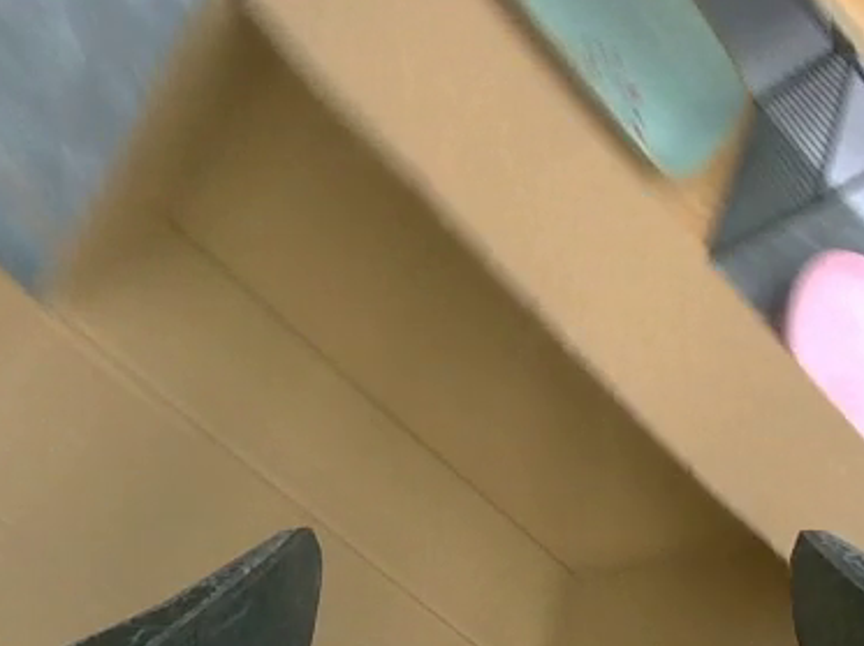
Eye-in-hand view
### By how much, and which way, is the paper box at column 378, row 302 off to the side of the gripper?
left 66 mm

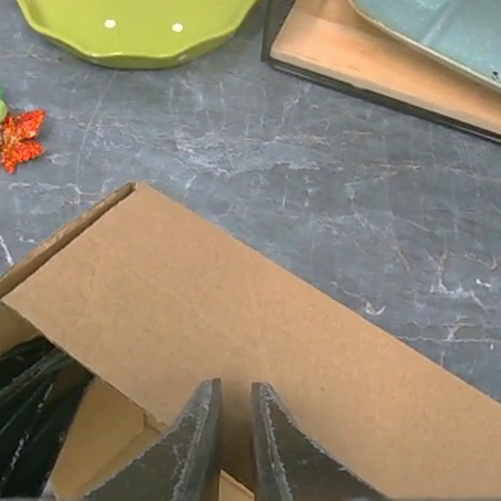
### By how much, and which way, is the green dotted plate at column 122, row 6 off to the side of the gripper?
left 84 mm

